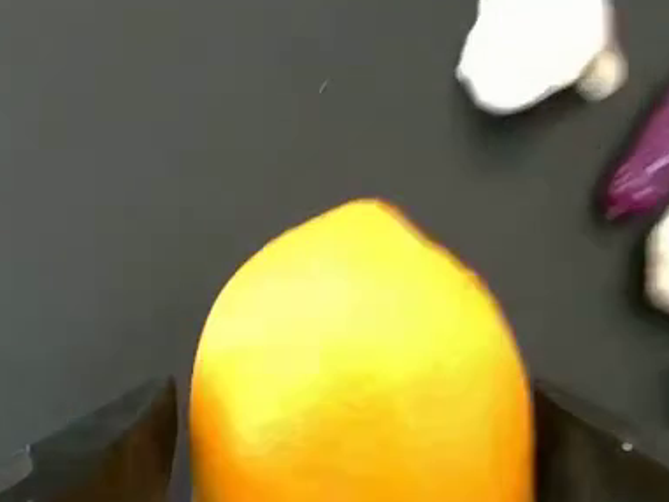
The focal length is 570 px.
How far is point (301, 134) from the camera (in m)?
0.140
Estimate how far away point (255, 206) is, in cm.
13.7
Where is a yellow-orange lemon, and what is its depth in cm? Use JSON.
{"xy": [364, 430], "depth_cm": 7.2}
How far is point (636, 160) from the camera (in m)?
0.127
